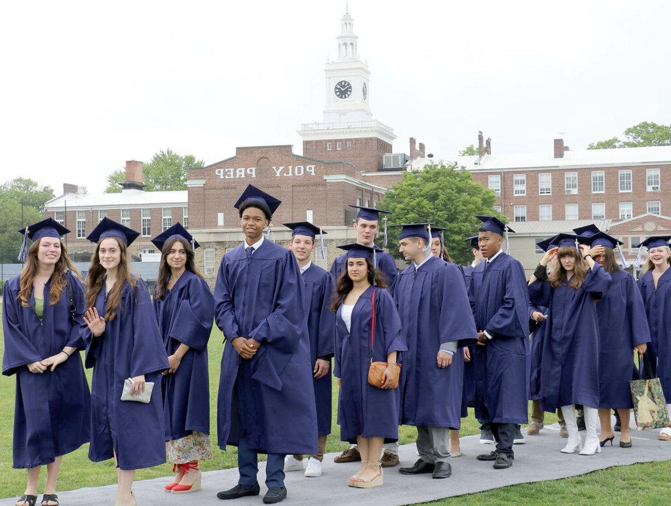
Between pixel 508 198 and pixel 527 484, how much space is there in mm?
71334

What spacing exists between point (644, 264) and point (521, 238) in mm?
57496

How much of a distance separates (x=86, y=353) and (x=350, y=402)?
2354 mm

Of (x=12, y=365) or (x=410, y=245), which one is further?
(x=410, y=245)

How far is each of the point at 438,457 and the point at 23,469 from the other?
13.5 ft

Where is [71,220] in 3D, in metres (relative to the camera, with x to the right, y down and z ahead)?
(-24.24, -3.01, 77.00)

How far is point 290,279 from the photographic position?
6.96m

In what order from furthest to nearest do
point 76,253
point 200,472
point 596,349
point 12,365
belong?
point 76,253 > point 596,349 > point 200,472 > point 12,365

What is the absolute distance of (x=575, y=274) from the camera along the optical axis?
9047 mm

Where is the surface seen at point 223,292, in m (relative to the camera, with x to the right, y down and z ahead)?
(-0.94, 0.34, 7.05)

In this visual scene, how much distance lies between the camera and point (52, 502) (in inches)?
257

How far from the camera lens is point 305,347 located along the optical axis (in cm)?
705

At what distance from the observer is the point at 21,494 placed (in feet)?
23.6

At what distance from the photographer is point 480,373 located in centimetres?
867

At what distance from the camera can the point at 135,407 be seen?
623cm

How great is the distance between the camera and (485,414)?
28.2ft

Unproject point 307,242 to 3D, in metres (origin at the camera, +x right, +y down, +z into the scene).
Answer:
(-0.28, -0.10, 8.36)

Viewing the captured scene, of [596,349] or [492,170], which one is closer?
[596,349]

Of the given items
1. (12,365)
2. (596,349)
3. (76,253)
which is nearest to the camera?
(12,365)

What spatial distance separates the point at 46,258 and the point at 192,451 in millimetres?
2038

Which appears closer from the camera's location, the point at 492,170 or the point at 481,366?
the point at 481,366

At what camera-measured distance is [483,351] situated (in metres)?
8.69

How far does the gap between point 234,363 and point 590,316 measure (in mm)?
4211
